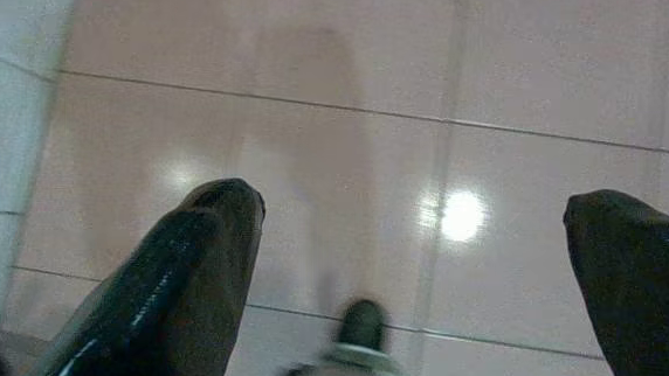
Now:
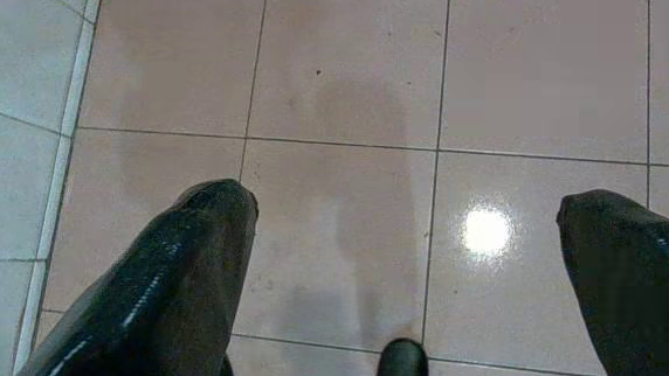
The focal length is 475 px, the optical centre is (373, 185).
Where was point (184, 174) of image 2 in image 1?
[177, 127]
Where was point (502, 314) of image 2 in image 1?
[502, 282]
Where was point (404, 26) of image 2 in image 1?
out of view
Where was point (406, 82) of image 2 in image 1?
[419, 52]
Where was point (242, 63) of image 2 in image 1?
[247, 13]
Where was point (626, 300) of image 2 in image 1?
on the gripper
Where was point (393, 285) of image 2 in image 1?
[400, 252]
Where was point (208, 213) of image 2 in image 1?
on the gripper
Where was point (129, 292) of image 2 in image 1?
on the gripper
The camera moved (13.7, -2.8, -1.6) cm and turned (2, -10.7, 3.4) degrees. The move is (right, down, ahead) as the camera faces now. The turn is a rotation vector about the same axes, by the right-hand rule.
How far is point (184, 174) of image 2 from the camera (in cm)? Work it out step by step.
In image 1: (177, 127)
Lens distortion: small
Corrected for the turn = (177, 127) rotated by (-2, 10.7, -3.4) degrees = (272, 155)
Parallax in x = 272 - 184 = 88 px
Pixels from centre = 272 - 373 = -101 px
Depth = (focal length * move right - pixels from centre * move ahead) / parallax = (475 * 13.7 - (-101) * (-1.6)) / 88 = (6507.5 - 161.6) / 88 = 6345.9 / 88 = 72.1 cm
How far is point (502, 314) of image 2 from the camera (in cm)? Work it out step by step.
In image 1: (502, 282)
Lens distortion: small
Corrected for the turn = (502, 282) rotated by (-2, 10.7, -3.4) degrees = (612, 296)
Parallax in x = 612 - 502 = 110 px
Pixels from centre = 612 - 373 = 239 px
Depth = (focal length * move right - pixels from centre * move ahead) / parallax = (475 * 13.7 - 239 * (-1.6)) / 110 = (6507.5 - (-382.4)) / 110 = 6889.9 / 110 = 62.6 cm
